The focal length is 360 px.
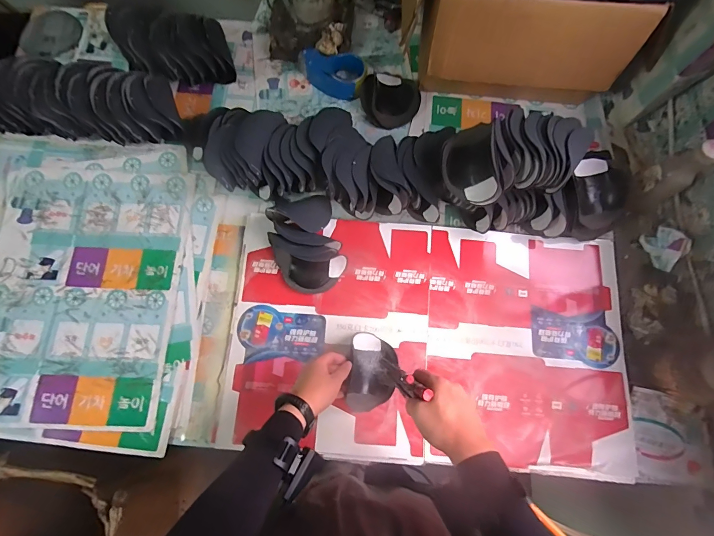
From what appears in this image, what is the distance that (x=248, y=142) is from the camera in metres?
0.735

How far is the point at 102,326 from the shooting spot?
2.413 feet

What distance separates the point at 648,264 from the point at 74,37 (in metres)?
1.550

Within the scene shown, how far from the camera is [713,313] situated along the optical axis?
2.418 feet

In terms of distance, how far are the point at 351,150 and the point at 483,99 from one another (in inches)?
16.43

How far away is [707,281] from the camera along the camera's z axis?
75.2cm

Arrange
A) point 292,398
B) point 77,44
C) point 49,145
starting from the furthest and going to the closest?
point 77,44 → point 49,145 → point 292,398

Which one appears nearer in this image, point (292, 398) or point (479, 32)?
point (292, 398)

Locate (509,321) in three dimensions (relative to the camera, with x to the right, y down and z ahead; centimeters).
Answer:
(31.4, 11.1, 74.1)

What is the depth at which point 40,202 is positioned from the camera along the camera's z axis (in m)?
0.808

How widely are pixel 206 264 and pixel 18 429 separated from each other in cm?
46.2

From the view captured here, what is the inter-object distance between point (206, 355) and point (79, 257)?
35.4cm

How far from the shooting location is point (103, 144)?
0.850m

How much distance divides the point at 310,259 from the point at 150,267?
0.352m

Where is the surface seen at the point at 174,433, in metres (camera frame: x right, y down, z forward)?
(-0.347, 0.314, 0.682)

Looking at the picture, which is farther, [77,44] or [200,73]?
[77,44]

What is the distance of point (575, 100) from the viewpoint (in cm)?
90.1

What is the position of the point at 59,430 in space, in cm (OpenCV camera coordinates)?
(-55.9, 30.6, 67.4)

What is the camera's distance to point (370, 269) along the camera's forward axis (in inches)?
29.79

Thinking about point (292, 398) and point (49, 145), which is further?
point (49, 145)

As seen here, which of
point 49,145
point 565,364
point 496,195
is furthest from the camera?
point 49,145

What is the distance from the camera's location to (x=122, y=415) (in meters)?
0.687

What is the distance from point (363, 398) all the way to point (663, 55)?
0.981 meters
